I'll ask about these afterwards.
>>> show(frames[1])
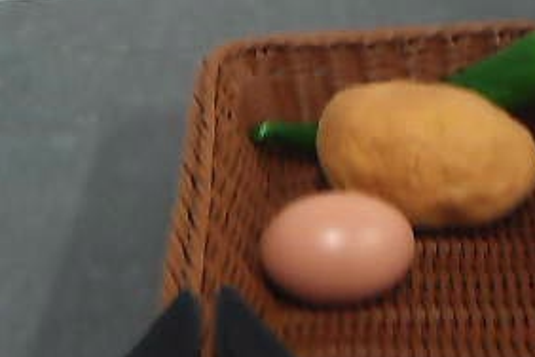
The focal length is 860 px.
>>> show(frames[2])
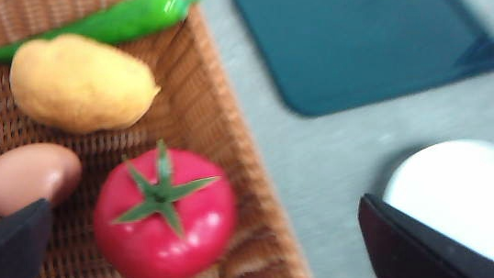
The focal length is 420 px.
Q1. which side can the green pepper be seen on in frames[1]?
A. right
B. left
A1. A. right

